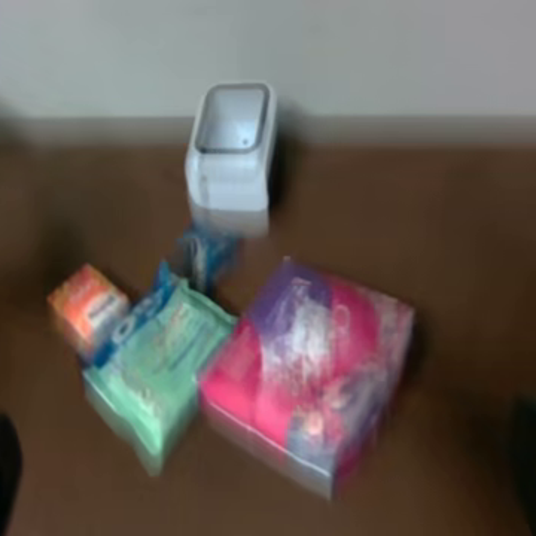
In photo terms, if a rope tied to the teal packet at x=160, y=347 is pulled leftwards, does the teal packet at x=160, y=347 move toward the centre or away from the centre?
away from the centre
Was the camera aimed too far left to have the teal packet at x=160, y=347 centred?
no
